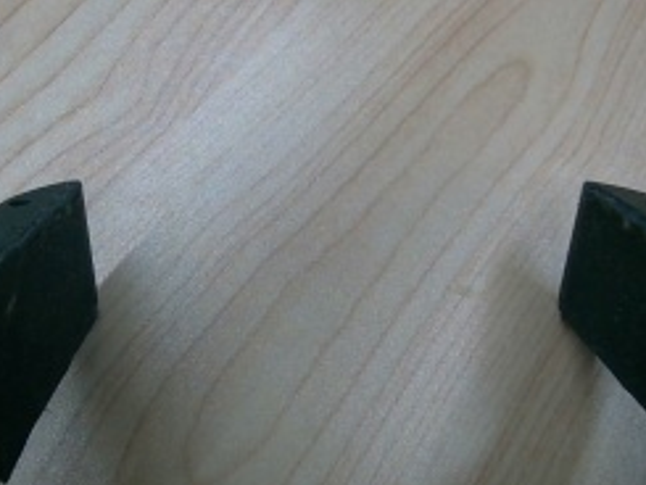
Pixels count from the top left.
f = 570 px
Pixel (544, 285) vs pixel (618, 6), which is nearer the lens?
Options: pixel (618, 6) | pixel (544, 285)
pixel (544, 285)

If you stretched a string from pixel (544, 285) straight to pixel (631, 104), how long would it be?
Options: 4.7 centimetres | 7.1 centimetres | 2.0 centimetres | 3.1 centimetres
4.7 centimetres

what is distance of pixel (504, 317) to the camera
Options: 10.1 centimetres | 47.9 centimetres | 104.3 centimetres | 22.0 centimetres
10.1 centimetres

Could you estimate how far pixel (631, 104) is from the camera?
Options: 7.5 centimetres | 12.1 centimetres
12.1 centimetres

